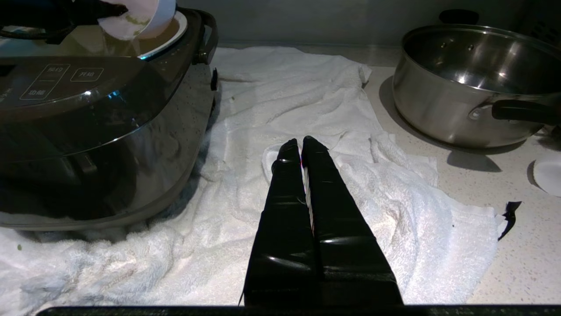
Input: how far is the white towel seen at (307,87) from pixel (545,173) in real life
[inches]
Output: Approx. 15.3 in
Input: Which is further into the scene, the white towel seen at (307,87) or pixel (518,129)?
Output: The white towel seen at (307,87)
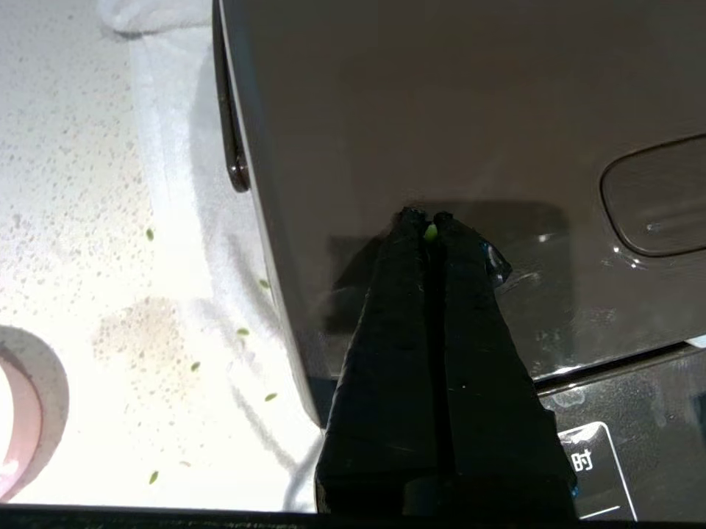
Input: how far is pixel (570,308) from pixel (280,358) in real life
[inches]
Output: Approx. 8.9 in
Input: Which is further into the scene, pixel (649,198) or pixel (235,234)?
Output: Pixel (235,234)
